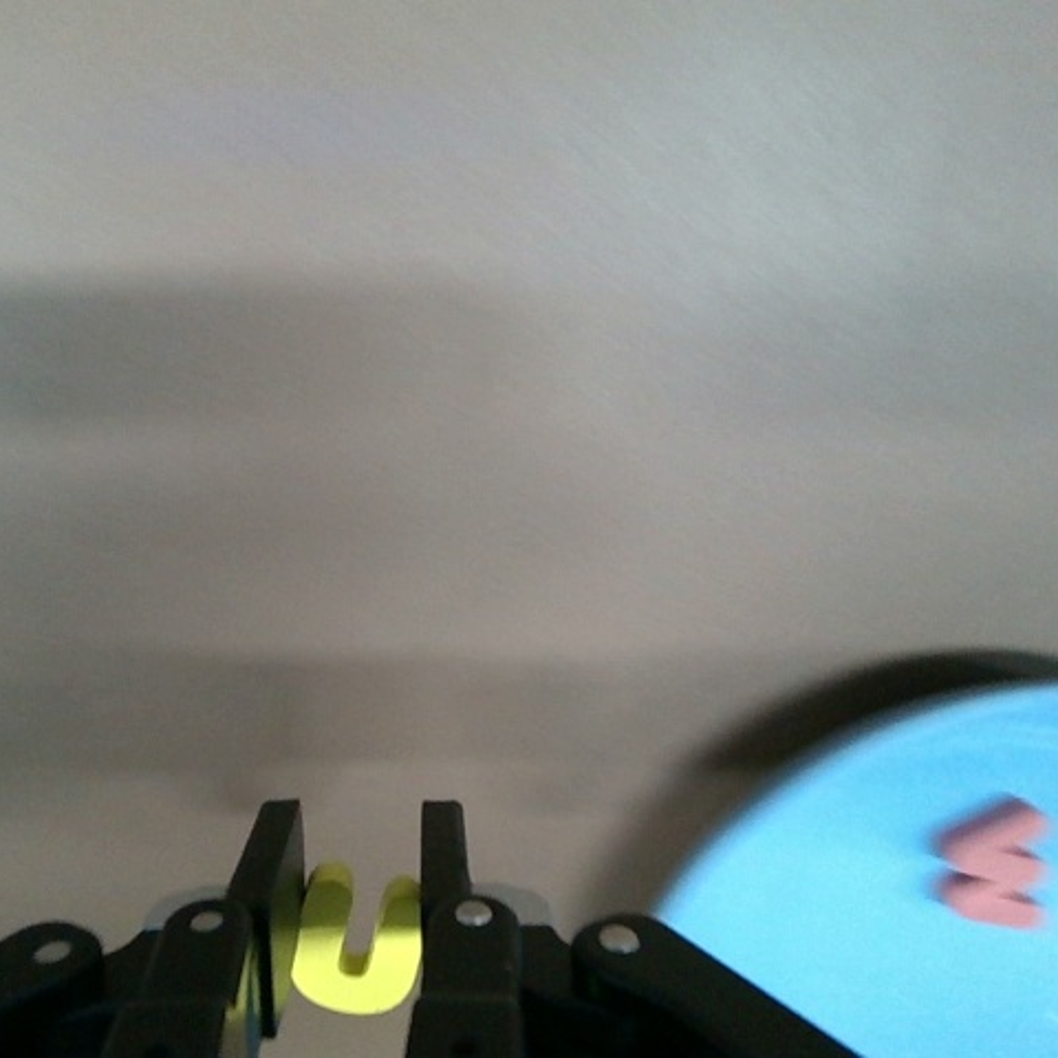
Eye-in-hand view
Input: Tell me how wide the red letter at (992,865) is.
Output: 1.0 in
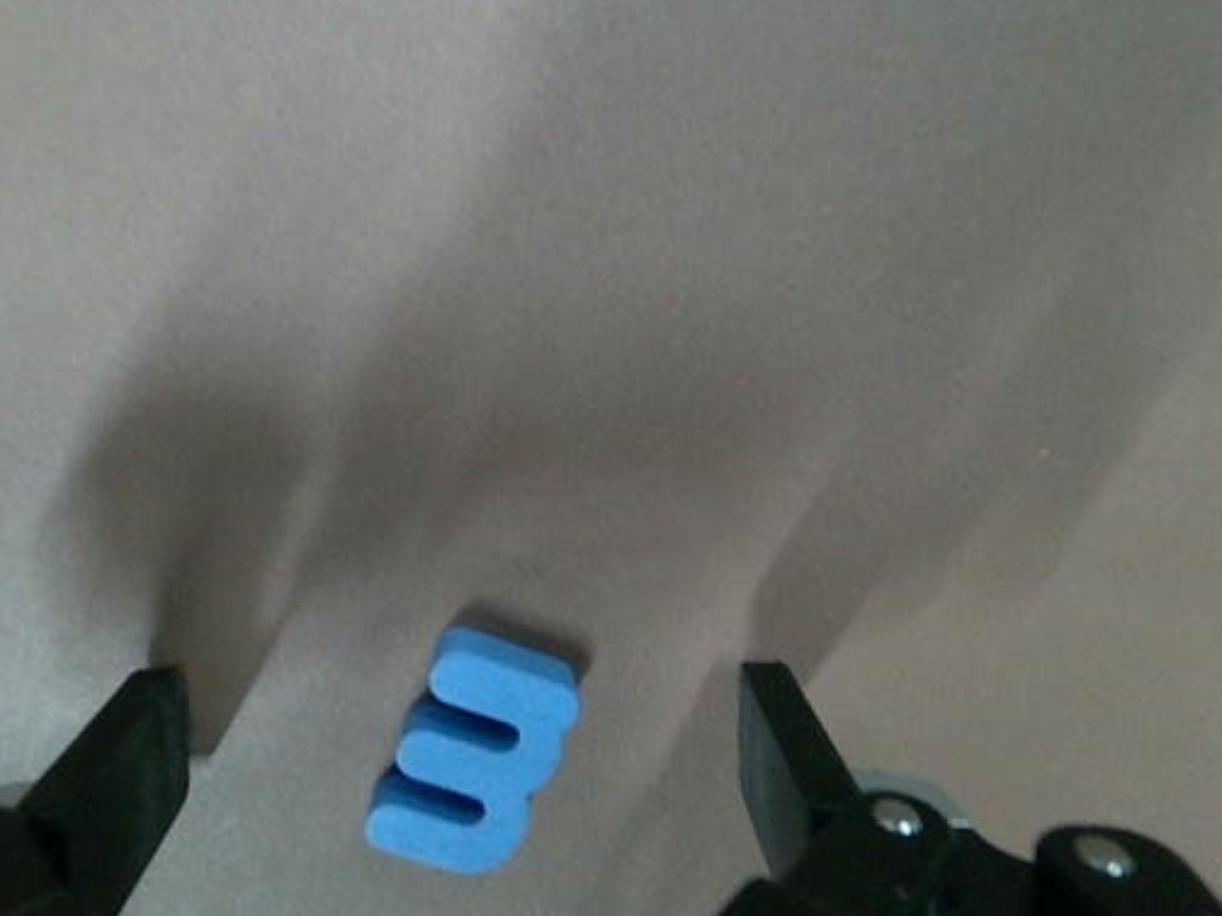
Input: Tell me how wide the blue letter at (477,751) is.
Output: 0.9 in
